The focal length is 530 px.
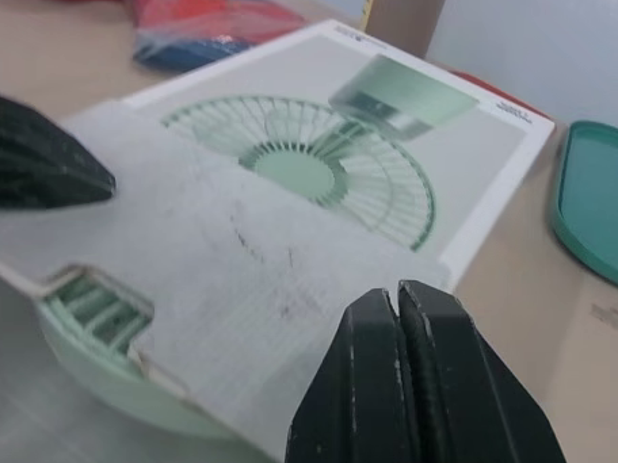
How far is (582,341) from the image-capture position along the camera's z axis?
10.76 inches

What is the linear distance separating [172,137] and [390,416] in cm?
15.9

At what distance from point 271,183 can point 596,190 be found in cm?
31.6

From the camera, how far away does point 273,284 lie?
0.147 metres

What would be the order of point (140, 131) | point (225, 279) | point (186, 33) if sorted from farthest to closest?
point (186, 33) > point (140, 131) > point (225, 279)

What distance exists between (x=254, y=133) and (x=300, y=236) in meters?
0.062

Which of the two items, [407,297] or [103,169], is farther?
[103,169]

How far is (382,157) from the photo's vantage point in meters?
0.213

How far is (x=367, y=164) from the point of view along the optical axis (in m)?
0.208

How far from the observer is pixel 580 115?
1.689ft

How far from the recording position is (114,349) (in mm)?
132

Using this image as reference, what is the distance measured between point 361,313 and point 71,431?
15.7 cm

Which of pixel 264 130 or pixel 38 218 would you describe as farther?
pixel 264 130

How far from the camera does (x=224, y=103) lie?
224 millimetres

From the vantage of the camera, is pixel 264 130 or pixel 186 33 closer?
pixel 264 130

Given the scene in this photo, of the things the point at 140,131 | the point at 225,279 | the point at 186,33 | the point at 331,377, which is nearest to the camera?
the point at 331,377

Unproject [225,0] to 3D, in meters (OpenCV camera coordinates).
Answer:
(-0.068, -0.190, 0.450)

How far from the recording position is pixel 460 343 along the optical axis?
0.069 m

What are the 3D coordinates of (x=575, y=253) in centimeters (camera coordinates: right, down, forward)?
(16.8, 1.4, 32.3)

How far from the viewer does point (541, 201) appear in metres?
0.374

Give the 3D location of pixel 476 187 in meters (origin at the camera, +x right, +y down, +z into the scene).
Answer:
(0.067, -0.018, 0.208)

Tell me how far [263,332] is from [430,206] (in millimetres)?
90

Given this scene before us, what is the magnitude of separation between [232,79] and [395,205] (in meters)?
0.099
